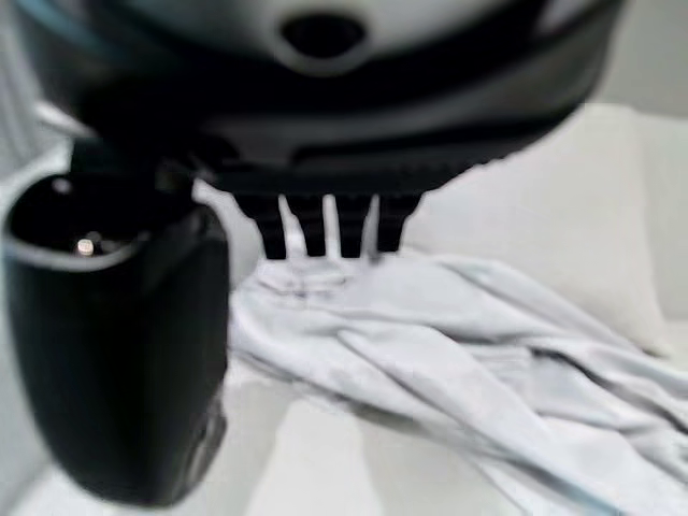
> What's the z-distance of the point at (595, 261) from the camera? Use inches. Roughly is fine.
Approximately 16 in
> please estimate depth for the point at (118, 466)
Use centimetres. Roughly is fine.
Approximately 7 cm
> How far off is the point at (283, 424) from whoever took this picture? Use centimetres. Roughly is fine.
Approximately 30 cm
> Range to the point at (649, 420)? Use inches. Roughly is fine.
Approximately 11 in
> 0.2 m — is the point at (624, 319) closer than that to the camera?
No
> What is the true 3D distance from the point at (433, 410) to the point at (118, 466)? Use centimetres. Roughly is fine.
Approximately 29 cm
